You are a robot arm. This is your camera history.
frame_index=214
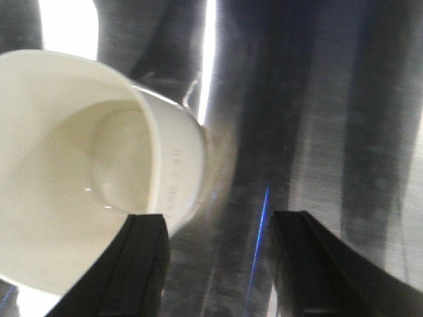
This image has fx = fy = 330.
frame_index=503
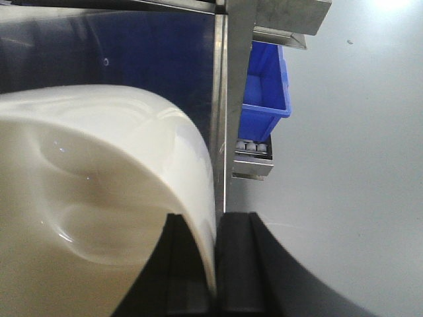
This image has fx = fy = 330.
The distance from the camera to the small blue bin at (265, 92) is 1.19 meters.
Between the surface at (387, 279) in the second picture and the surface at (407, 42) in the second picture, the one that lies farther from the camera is the surface at (407, 42) in the second picture.
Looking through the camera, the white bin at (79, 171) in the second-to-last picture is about 0.28 meters away.
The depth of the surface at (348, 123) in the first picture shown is 0.24 meters.
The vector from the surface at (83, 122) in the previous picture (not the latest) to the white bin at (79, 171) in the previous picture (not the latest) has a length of 0.05 meters.
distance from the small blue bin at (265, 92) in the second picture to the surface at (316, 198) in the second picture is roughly 0.45 meters
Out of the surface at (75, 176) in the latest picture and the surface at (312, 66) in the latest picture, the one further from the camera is the surface at (312, 66) in the latest picture.
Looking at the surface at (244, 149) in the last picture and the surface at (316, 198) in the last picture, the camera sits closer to the surface at (244, 149) in the last picture.
